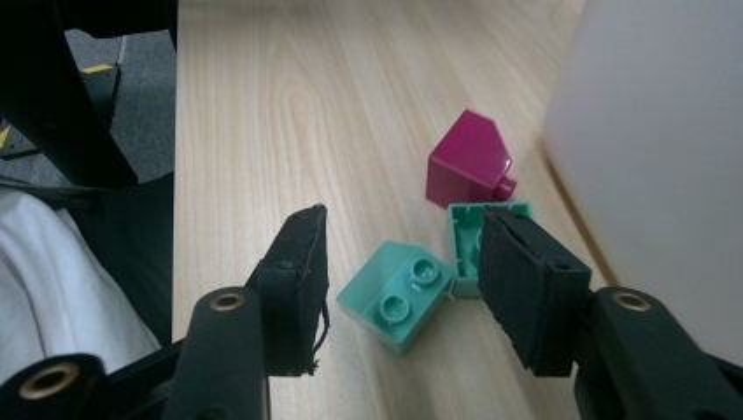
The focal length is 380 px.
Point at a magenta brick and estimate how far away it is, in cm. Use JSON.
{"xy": [468, 161], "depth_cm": 15.0}
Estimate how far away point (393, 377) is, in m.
0.142
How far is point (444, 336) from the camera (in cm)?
14.7
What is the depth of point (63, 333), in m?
0.191
